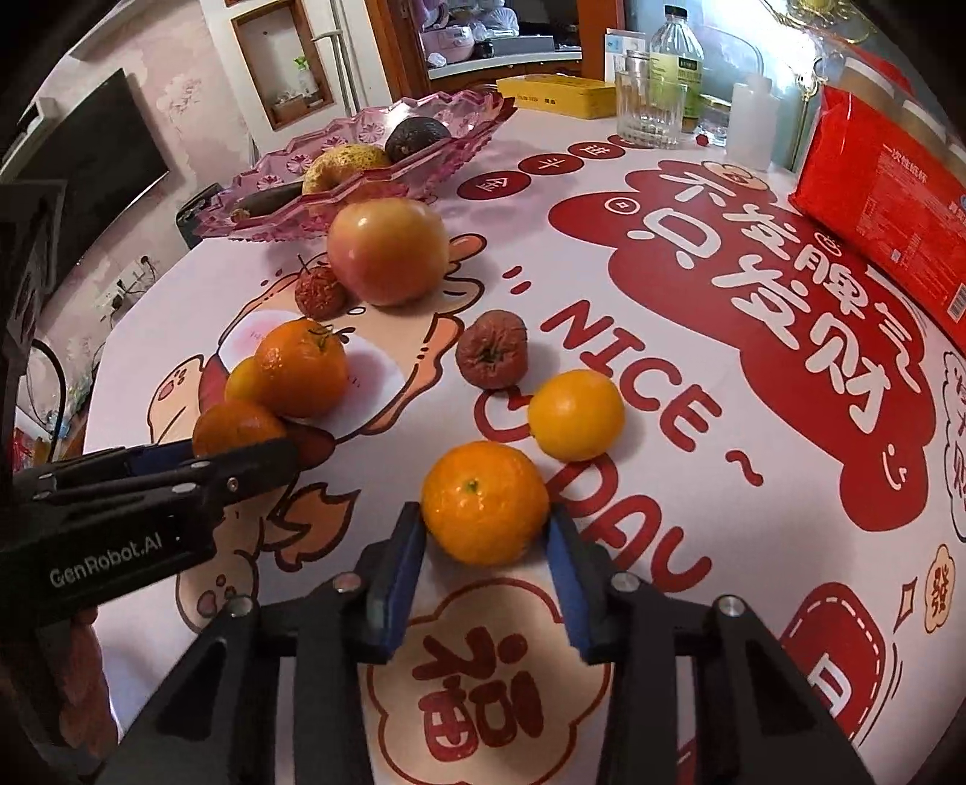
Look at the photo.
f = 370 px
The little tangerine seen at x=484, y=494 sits 10.2cm from the camera.
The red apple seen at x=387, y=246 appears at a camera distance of 15.3cm.
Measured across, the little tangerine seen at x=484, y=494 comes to 3.7cm.
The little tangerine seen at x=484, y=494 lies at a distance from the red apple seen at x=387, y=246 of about 12.1cm.
